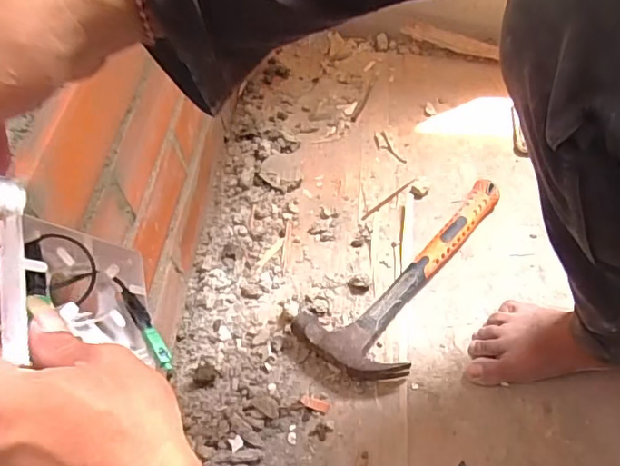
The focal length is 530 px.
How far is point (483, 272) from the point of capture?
0.613m

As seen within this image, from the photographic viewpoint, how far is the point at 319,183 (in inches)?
28.08

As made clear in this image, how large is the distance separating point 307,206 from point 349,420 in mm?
283

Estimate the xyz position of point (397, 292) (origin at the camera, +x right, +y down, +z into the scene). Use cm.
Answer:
(10.0, 6.8, 57.7)

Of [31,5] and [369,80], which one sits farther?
[369,80]

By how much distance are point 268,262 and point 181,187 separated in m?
0.126

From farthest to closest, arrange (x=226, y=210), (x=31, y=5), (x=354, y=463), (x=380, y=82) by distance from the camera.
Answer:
(x=380, y=82), (x=226, y=210), (x=354, y=463), (x=31, y=5)

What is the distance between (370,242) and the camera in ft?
2.137

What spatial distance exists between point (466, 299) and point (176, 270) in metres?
0.330

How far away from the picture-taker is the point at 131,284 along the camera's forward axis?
14.39 inches

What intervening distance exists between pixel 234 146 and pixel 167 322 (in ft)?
0.913

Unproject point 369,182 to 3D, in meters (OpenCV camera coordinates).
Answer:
(0.085, -0.064, 0.707)

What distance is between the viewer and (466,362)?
545 mm

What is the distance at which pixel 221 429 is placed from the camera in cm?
52.4

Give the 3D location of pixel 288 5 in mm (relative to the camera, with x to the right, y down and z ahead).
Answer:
(-7, -108, 276)

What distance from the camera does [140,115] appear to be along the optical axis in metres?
0.532

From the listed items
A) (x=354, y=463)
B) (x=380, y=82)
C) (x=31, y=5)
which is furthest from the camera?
(x=380, y=82)

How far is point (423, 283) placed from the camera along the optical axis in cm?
59.4

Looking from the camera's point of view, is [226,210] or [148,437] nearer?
[148,437]

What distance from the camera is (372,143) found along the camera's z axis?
0.750 m

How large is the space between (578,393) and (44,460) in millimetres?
493

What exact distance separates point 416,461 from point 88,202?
1.219 ft

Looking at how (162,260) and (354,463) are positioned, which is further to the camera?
(162,260)
